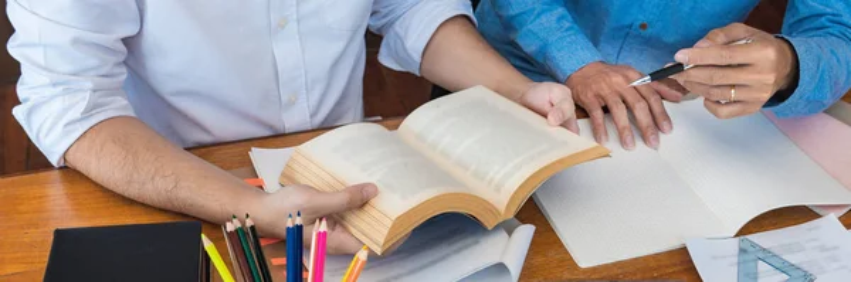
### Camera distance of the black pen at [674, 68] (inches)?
47.6 in

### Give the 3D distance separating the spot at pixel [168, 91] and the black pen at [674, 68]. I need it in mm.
479 mm

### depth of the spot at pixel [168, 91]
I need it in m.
1.258 m

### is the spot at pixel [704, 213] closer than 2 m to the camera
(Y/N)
Y

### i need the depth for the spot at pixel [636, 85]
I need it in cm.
128.0 cm

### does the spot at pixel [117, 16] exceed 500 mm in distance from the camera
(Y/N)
Y

